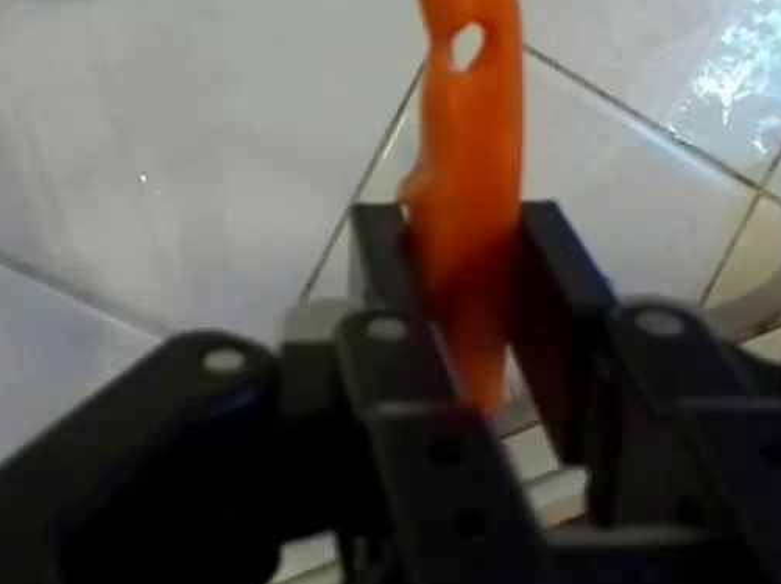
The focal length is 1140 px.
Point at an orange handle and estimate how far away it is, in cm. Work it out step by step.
Location: (459, 190)
Opposite edges: (407, 176), (522, 185)
Size in pixels = sqrt((522 - 407)^2 + (185 - 176)^2) = 115 px
Real size: about 1.6 cm
Distance = focal length * real size / size in pixels = 1140 * 1.6 / 115 = 15.9 cm
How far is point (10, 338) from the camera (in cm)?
28.1
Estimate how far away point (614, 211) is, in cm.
32.0
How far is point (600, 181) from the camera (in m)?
0.317
